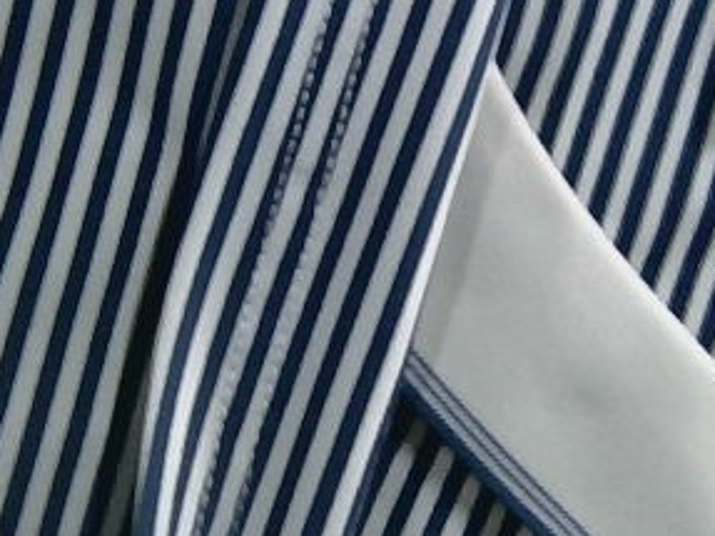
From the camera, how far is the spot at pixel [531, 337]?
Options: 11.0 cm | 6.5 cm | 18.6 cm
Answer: 18.6 cm
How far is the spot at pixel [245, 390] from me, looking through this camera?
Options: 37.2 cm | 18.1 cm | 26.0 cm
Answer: 18.1 cm
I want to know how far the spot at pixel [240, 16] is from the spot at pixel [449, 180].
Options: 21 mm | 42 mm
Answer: 42 mm
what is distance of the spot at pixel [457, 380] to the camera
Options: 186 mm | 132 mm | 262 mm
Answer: 186 mm
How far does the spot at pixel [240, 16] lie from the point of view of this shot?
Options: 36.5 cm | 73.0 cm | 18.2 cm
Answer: 18.2 cm
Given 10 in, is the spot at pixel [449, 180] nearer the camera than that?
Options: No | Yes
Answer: Yes
